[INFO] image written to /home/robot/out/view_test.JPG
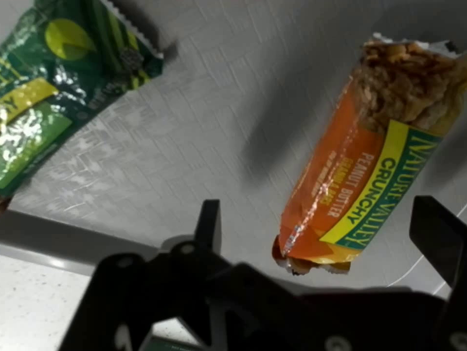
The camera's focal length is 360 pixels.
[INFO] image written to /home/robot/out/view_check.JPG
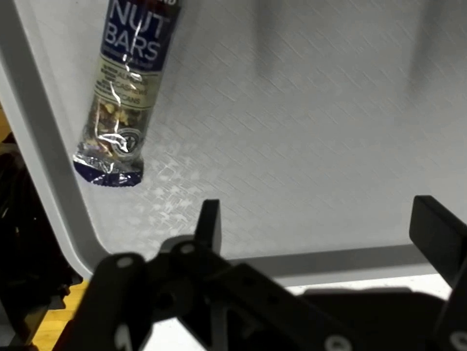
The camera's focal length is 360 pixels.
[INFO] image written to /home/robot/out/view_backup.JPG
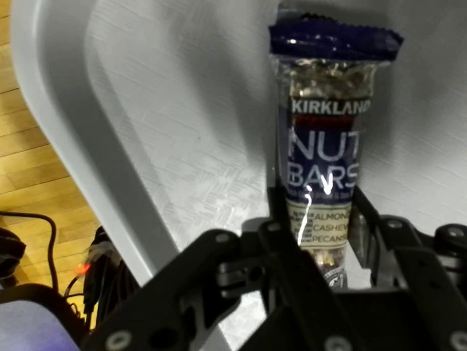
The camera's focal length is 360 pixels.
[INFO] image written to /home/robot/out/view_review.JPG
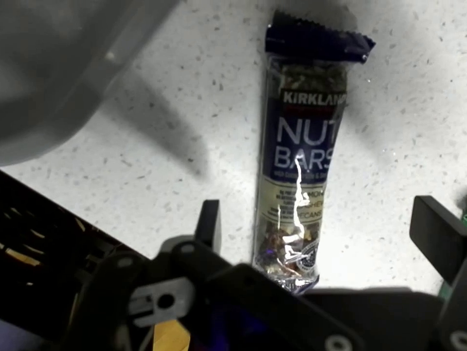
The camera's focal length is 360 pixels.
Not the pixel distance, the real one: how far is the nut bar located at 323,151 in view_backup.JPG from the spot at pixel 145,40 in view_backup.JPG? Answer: 0.084 m
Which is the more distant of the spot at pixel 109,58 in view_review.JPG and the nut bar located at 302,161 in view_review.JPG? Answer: The nut bar located at 302,161 in view_review.JPG
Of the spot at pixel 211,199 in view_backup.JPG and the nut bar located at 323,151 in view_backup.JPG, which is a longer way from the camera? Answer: The spot at pixel 211,199 in view_backup.JPG
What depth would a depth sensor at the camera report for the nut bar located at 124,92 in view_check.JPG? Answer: 0.209 m
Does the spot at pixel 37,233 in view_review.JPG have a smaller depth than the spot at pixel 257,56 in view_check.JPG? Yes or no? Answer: No
